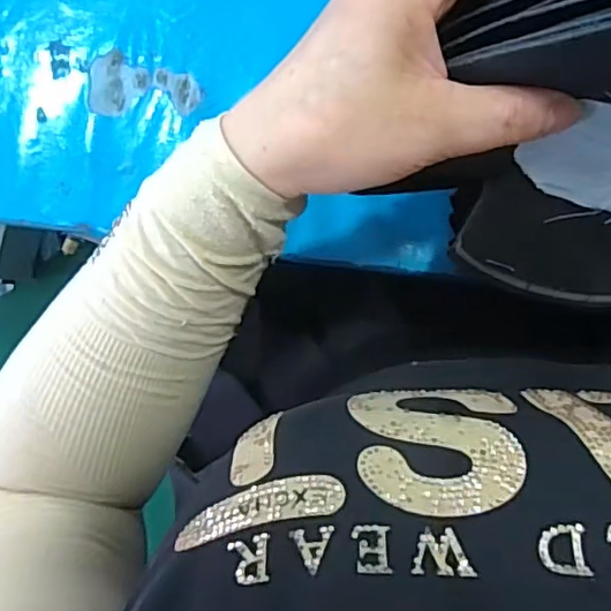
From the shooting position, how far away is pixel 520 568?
19.1 centimetres

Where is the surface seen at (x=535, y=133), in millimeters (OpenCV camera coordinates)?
(82, -61, 215)

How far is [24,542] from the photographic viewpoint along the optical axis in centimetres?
27.8

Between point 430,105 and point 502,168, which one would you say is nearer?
point 430,105

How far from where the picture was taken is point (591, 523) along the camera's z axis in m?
0.194

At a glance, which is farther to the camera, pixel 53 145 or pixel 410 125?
pixel 53 145

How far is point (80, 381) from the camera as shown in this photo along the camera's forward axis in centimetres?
26.6

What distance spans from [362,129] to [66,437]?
17.2 cm

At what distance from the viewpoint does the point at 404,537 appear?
7.86 inches

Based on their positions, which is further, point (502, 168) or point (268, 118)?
point (502, 168)

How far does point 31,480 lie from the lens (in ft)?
0.911

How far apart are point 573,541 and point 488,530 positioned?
24 mm

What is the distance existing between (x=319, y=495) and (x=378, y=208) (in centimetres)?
16.7

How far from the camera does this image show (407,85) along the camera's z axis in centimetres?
20.3

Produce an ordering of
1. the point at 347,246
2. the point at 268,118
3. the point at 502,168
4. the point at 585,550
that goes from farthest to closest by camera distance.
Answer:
the point at 347,246 → the point at 502,168 → the point at 268,118 → the point at 585,550

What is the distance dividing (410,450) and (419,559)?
0.113ft

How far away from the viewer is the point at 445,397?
241mm

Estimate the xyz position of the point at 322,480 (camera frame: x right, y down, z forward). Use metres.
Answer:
(0.006, 0.054, 0.215)

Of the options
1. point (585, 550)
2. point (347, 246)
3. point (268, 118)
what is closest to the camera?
point (585, 550)

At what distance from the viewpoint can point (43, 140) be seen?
14.22 inches

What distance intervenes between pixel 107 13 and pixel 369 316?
0.837ft

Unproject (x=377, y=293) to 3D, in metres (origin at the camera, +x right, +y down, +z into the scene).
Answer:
(0.054, -0.012, 0.465)

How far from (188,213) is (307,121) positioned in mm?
56
